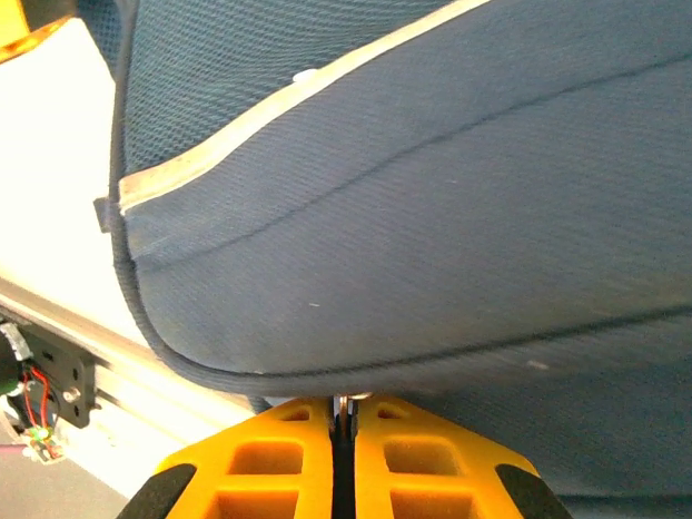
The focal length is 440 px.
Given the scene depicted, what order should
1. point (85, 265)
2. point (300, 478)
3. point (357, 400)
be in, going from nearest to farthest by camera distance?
point (300, 478) → point (357, 400) → point (85, 265)

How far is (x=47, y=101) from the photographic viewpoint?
0.31 metres

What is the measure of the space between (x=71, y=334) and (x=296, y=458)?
359 mm

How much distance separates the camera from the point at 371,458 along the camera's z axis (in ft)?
0.21

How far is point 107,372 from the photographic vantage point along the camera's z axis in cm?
34.8

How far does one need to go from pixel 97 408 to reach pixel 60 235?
0.14 metres

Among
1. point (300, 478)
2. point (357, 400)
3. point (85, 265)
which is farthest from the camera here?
point (85, 265)

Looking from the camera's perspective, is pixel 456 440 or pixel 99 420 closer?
pixel 456 440

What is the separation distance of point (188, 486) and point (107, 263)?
12.00 inches

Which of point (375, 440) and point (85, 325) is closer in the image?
point (375, 440)

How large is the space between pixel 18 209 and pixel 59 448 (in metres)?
0.22

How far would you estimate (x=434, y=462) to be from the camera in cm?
7.3

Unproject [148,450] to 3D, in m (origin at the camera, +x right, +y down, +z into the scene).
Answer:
(-0.158, 0.152, 0.346)

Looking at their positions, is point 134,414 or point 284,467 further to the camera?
point 134,414

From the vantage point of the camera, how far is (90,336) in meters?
0.35

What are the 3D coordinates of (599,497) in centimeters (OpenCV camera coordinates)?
(5.9, 5.6, 10.1)

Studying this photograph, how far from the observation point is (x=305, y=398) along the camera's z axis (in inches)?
3.39

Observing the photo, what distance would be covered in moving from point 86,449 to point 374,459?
1.384 feet

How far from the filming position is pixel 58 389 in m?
0.36

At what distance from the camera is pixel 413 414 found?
0.08 meters

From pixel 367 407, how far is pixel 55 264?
1.186 feet

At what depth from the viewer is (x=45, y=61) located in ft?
0.99

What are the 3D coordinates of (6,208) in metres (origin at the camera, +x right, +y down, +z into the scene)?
(-0.288, -0.043, 0.366)
